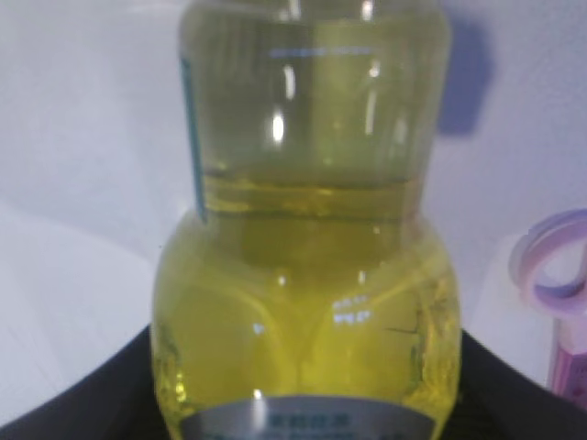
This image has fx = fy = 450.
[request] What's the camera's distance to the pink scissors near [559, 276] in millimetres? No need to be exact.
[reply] 143 mm
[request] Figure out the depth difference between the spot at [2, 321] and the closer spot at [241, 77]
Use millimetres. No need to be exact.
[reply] 43 mm
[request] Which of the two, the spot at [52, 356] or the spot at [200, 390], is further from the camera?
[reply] The spot at [52, 356]
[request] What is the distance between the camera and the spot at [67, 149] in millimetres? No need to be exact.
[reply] 116 mm
